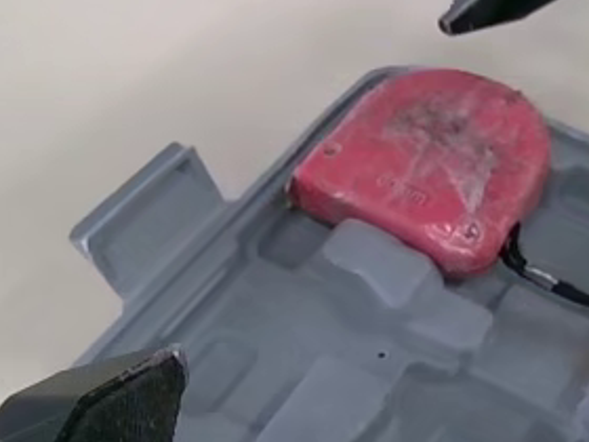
Looking through the camera, the tape measure is about 8.8 inches away.
The breadth of the tape measure is about 2.4 inches.
